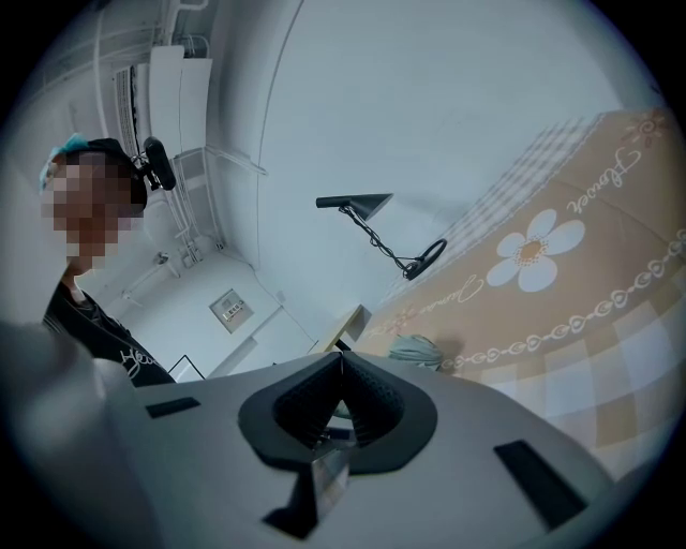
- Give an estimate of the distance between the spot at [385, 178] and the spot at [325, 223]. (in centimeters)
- That's roughly 48.3 centimeters.
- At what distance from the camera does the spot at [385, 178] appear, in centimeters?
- Maybe 67.0 centimeters.
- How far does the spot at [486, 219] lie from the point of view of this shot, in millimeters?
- Estimated at 350 millimeters.
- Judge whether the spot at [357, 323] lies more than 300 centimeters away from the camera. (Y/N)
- N
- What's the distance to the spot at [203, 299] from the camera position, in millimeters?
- Roughly 1779 millimeters.
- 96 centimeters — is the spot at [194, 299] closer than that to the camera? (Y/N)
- N
